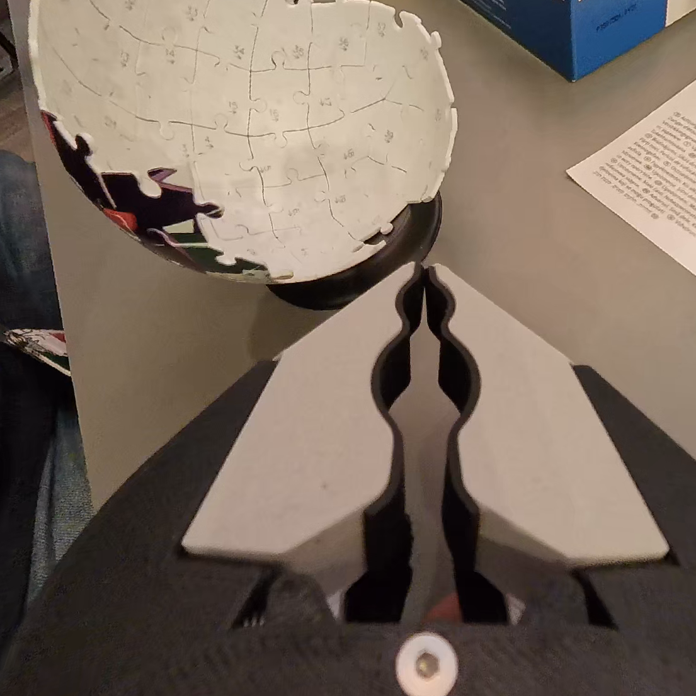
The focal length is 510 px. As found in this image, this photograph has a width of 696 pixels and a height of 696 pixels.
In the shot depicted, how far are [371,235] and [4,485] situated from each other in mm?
199

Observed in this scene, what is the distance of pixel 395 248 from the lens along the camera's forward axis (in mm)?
205

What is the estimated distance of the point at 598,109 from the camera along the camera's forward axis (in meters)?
0.21

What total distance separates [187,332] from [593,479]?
207 millimetres

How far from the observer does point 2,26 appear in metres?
2.07

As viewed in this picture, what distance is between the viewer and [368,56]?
20.7 cm

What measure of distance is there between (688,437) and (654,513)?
0.10 metres

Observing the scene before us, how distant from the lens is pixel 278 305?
233 mm

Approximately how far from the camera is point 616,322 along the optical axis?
0.17m

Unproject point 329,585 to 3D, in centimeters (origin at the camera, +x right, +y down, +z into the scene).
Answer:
(-0.2, 3.2, 7.3)

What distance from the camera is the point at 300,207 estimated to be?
0.21 m

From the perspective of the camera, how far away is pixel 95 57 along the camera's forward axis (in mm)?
174

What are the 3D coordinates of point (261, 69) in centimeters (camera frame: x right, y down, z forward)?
(-3.5, -12.0, 21.9)

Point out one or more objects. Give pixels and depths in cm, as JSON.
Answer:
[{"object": "grey table", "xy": [606, 304], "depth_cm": 17.2}]
